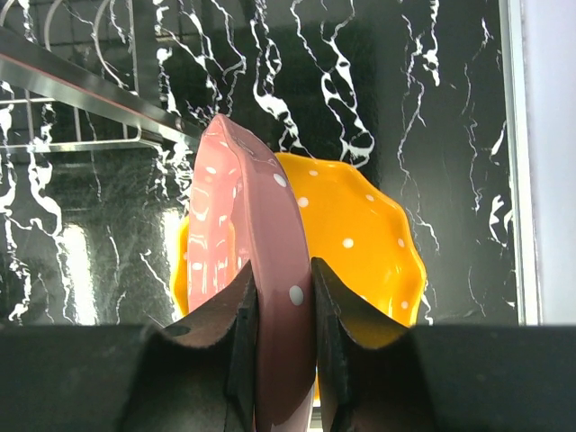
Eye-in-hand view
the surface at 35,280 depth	32.5 centimetres
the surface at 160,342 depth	4.0 centimetres
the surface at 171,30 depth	29.1 centimetres
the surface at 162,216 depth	30.5 centimetres
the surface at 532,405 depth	2.9 centimetres
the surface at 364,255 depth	27.4 centimetres
